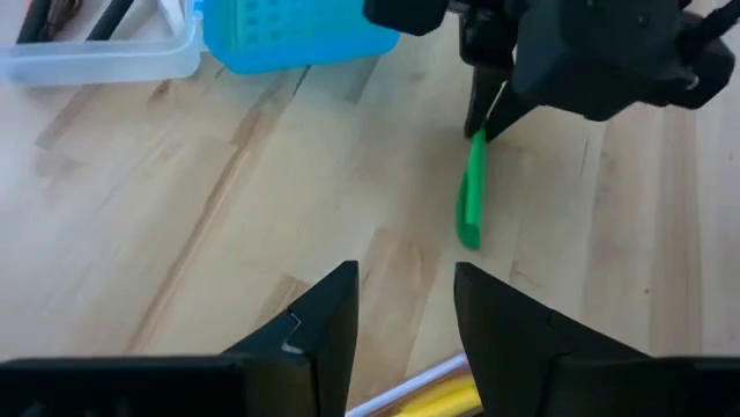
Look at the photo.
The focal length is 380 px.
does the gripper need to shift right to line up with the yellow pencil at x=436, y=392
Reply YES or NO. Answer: YES
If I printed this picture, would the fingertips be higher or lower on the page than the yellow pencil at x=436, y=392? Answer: higher
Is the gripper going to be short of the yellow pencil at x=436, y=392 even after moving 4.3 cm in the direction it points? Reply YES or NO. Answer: YES
